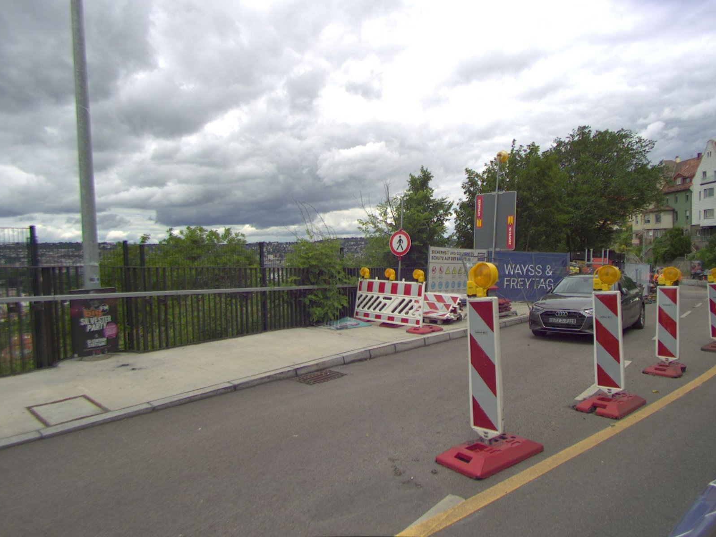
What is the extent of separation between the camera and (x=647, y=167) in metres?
35.3

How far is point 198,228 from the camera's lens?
90.2ft

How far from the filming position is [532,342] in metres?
9.17

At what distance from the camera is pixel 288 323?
32.2ft

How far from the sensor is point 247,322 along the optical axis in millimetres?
10844

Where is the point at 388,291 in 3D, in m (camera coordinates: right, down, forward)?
(0.73, 0.52, 10.42)

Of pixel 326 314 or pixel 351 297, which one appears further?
pixel 351 297

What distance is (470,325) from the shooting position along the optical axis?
34.9 feet

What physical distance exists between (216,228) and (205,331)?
21.3m

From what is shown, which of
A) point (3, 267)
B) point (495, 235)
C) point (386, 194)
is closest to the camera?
point (3, 267)

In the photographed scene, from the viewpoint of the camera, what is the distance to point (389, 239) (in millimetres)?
10870

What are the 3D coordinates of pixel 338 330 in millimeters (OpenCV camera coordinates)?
(-415, 1276, 9514)

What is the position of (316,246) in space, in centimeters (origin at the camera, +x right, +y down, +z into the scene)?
(-96, -50, 1041)

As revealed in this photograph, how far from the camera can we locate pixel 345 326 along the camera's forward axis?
399 inches

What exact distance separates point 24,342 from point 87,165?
2633 mm

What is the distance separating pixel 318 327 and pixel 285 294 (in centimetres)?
104

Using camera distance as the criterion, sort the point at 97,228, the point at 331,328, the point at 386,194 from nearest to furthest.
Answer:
the point at 97,228 < the point at 331,328 < the point at 386,194

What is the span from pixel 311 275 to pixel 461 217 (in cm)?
1545

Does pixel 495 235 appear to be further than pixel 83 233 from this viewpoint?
Yes

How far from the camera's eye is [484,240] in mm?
12922

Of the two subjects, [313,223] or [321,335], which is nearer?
[321,335]

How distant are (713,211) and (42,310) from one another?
3816 inches

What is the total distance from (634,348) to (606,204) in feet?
94.2
